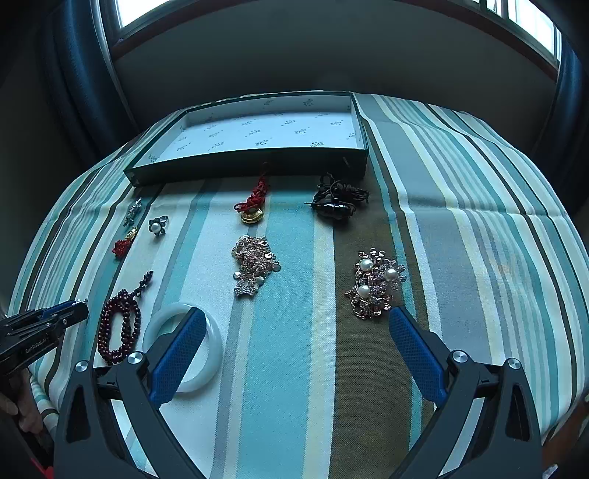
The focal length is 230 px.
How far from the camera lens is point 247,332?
146mm

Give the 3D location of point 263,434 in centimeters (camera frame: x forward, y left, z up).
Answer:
(10.4, 2.2, -11.5)

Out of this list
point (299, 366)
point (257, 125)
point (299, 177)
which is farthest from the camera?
point (257, 125)

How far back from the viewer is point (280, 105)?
0.35m

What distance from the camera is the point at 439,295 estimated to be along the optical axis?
0.15 m

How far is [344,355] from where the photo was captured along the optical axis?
0.432 ft

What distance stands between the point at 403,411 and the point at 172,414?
0.15 meters

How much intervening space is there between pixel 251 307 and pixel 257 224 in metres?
0.08

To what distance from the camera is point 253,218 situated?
0.654ft

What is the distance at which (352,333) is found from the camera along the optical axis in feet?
0.46

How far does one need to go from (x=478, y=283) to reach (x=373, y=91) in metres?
0.76

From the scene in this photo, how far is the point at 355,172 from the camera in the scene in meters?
0.22

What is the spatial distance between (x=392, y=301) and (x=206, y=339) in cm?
13.5

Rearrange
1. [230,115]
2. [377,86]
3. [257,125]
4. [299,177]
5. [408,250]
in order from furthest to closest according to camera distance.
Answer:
[377,86] > [230,115] > [257,125] > [299,177] > [408,250]

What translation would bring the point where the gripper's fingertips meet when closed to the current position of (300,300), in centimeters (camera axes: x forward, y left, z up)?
(2.8, 0.0, 0.0)

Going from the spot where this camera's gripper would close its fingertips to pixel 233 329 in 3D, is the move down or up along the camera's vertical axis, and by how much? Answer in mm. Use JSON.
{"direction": "down", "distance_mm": 21}

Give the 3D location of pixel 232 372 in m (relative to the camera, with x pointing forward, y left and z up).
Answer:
(0.129, 0.044, -0.082)

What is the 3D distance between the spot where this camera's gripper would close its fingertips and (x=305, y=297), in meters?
0.03

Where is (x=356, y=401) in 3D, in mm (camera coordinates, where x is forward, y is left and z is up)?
(113, -35, -94)

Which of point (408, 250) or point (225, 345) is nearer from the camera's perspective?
point (225, 345)

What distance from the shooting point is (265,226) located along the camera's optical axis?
0.20m

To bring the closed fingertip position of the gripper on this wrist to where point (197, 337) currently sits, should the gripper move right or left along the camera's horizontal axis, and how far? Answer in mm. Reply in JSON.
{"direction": "left", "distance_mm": 50}

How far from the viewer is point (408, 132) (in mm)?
295

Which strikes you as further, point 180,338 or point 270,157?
point 270,157

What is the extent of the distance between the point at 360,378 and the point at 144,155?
1.319 ft

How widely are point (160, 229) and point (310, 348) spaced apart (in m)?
0.18

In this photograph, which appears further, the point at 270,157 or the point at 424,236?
the point at 270,157
